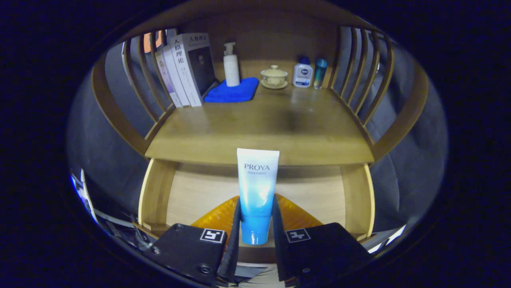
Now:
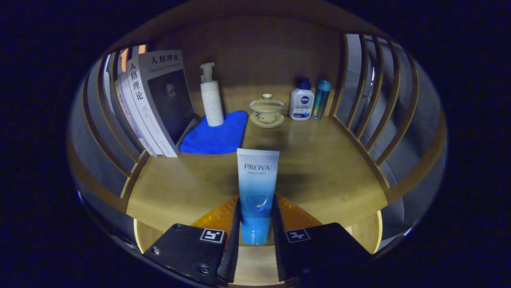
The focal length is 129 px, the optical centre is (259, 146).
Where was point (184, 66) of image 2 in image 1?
[210, 44]
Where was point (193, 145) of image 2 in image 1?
[216, 96]
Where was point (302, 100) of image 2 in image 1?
[303, 71]
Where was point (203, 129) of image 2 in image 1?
[222, 88]
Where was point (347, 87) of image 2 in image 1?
[341, 65]
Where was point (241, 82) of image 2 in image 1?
[255, 56]
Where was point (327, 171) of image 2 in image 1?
[316, 119]
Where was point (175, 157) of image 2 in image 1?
[199, 105]
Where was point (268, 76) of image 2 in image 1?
[276, 53]
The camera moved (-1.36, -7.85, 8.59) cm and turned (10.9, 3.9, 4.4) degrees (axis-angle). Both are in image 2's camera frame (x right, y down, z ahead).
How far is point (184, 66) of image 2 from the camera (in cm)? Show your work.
Match in image 1: (210, 44)
Lens distortion: too large to triangulate
Estimated depth ≈ 21.6 cm
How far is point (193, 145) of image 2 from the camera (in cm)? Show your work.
Match in image 1: (216, 96)
Lens distortion: too large to triangulate
Estimated depth ≈ 24.4 cm
